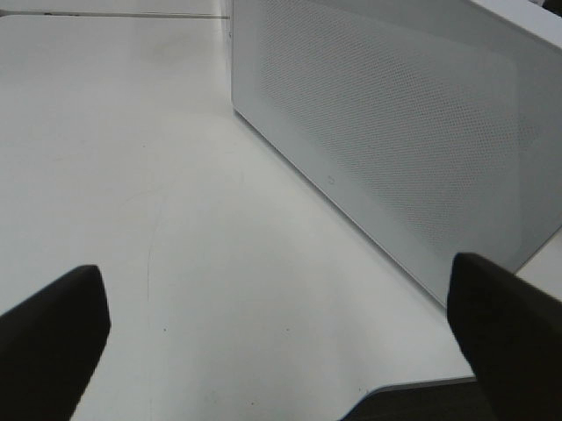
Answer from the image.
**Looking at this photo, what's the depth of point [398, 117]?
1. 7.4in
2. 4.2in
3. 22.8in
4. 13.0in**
4

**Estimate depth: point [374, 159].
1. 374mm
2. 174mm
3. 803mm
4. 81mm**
1

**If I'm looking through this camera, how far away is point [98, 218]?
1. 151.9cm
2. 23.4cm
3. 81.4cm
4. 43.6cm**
4

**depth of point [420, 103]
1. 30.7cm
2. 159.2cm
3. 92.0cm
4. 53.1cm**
1

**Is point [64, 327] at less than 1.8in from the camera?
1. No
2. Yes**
1

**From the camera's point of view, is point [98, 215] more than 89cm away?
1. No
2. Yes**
1

